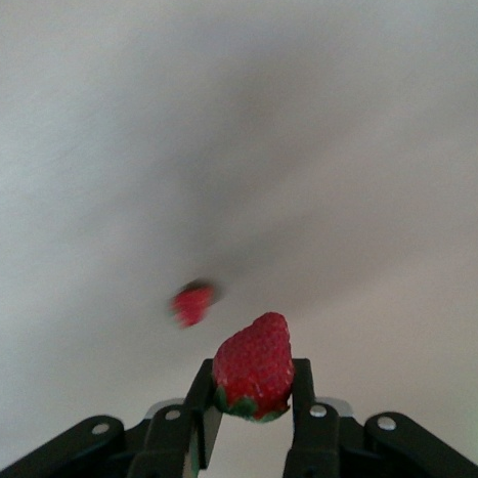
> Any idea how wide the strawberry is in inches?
roughly 1.2 inches
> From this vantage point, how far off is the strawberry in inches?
roughly 5.3 inches
